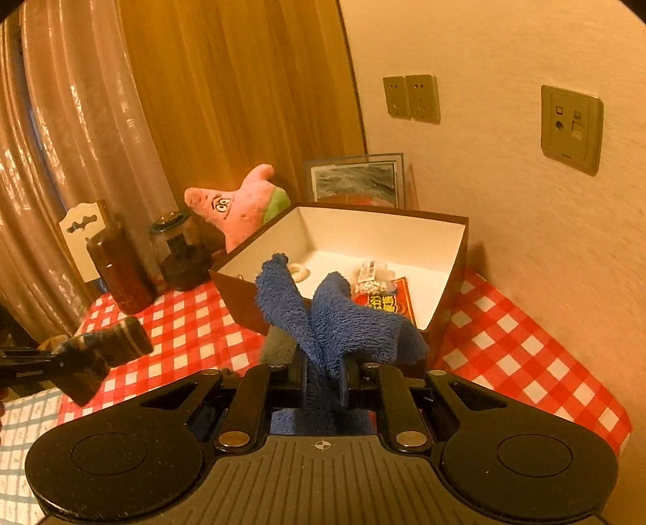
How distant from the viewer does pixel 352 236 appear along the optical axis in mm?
572

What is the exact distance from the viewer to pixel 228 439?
2.21 inches

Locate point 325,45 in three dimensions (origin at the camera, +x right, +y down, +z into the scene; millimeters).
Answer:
(6, -554, 553)

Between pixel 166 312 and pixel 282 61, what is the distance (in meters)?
0.617

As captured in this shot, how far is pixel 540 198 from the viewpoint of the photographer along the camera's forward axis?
30.8cm

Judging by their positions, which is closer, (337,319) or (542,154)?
(337,319)

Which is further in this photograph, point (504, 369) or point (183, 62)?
point (183, 62)

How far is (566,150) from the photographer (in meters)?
0.235

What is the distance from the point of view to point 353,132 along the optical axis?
0.703m

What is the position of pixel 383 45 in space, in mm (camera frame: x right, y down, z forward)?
(123, -473, 466)

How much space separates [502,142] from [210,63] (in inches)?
23.33

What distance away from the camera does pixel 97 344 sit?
0.267 metres

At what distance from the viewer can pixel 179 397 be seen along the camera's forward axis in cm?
7.6

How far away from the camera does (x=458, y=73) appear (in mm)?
342

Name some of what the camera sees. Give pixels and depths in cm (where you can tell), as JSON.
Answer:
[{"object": "small white ring", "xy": [299, 271]}, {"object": "blue fleece cloth", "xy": [334, 318], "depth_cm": 12.5}]

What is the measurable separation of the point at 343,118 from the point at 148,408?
2.485ft

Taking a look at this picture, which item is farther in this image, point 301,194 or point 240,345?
point 301,194

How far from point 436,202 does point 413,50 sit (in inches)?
11.82
